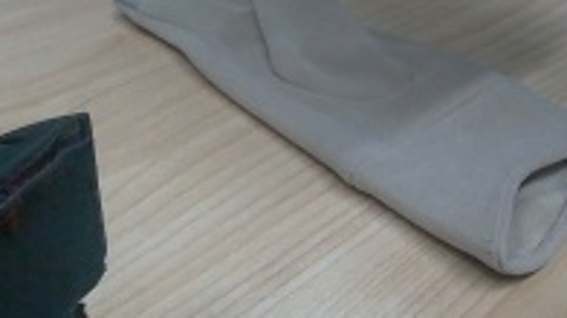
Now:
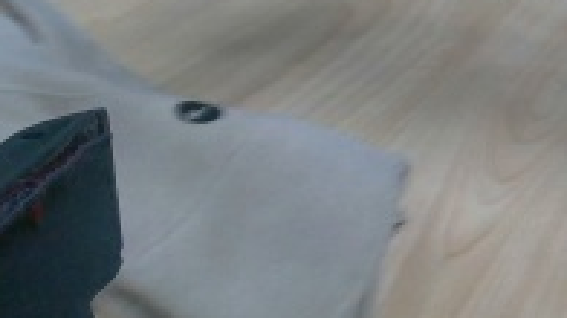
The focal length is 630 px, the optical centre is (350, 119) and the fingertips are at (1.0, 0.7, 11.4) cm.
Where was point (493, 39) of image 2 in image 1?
out of view
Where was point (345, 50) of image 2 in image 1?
[553, 10]
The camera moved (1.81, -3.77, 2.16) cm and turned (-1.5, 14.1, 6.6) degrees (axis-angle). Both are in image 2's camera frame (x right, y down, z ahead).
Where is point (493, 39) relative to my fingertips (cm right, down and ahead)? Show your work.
Same point in image 1: out of view, so can't triangulate
Depth by eye ≈ 33.7 cm
Right of the camera = (x - centre x) * depth / focal length = (493 - 350) * 33.7 / 630 = 7.6 cm
Down from the camera = (y - centre y) * depth / focal length = (39 - 119) * 33.7 / 630 = -4.3 cm
From the fingertips = (right, down, depth) - fingertips = (7.6, -4.3, 33.7) - (1.0, 0.7, 11.4) = (6.6, -5.0, 22.3) cm
Would the fingertips close on that exact spot? no
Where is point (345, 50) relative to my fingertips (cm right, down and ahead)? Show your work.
Same point in image 1: (553, 10)
Lens distortion: small
Without the rotation = (553, 10) rotated by (1.5, -14.1, -6.6) degrees = (378, -15)
Parallax in y = -15 - 50 = -65 px
Pixels from centre = -15 - 119 = -134 px
Depth = (focal length * move down - pixels from centre * move ahead) / parallax = (630 * (-3.77) - (-134) * 2.16) / (-65) = (-2375.1 - (-289.44)) / (-65) = -2085.66 / (-65) = 32.1 cm
Right of the camera = (x - centre x) * depth / focal length = (345 - 350) * 32.1 / 630 = -0.3 cm
Down from the camera = (y - centre y) * depth / focal length = (50 - 119) * 32.1 / 630 = -3.5 cm
From the fingertips = (right, down, depth) - fingertips = (-0.3, -3.5, 32.1) - (1.0, 0.7, 11.4) = (-1.3, -4.2, 20.7) cm
Would the fingertips close on that exact spot? no
